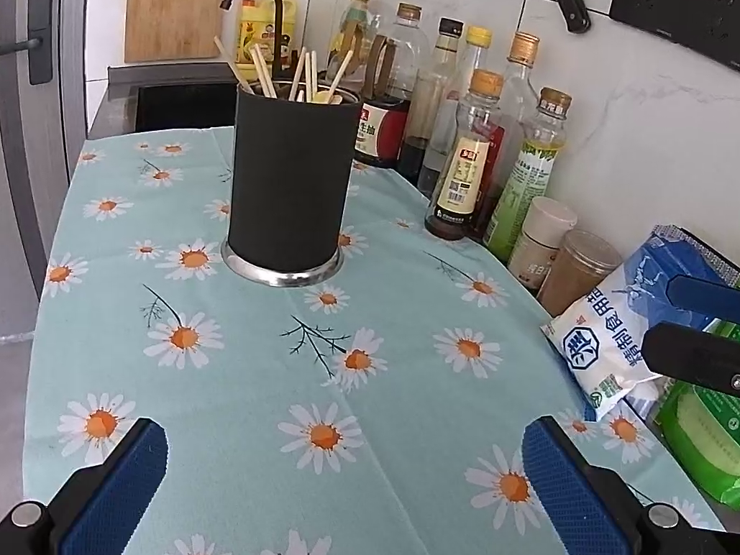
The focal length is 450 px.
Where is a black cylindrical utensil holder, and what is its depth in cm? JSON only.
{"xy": [288, 181], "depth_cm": 34.6}
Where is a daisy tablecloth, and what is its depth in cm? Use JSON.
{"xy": [345, 393], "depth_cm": 31.4}
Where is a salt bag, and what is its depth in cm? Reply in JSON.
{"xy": [625, 328], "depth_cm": 33.6}
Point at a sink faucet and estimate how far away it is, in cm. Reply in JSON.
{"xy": [278, 24], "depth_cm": 91.2}
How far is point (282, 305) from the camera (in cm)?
37.8
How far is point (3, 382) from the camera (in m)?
1.162
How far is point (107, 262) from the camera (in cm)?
38.2
